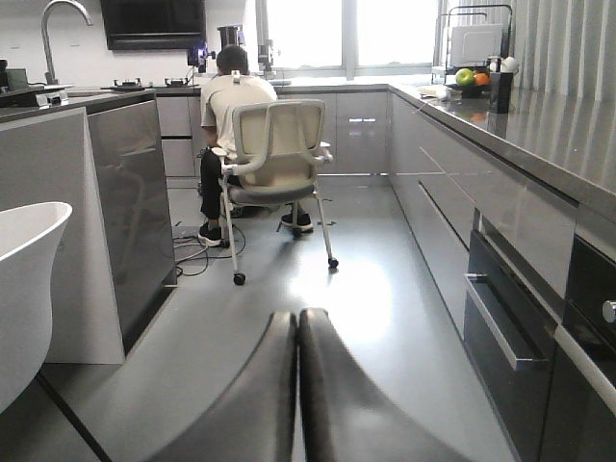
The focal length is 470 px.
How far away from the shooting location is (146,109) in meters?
1.944

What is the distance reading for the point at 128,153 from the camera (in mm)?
1782

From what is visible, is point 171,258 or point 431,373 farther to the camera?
point 171,258

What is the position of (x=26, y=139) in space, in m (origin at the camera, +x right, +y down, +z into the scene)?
(-0.724, -0.193, 1.289)

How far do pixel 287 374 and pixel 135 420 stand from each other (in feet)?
5.186

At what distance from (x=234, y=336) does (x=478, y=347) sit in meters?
0.904

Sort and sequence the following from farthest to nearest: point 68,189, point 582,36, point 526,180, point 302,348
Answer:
1. point 582,36
2. point 68,189
3. point 526,180
4. point 302,348

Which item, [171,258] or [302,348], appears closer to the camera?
[302,348]

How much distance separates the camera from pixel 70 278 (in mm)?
1647

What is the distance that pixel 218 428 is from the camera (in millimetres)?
69

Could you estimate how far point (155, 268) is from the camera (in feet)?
6.781

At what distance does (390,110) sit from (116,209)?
8.295 ft

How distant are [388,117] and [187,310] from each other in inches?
94.12

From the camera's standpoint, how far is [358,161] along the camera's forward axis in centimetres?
398.2

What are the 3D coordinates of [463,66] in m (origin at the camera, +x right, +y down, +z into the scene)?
(1.036, -0.894, 2.968)

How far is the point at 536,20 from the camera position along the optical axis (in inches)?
98.34

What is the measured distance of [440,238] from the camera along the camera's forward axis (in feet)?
6.516

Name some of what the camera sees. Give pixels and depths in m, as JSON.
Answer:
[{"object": "person", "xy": [232, 91], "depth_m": 2.413}, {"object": "wheeled chair", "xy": [274, 159], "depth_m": 2.211}]
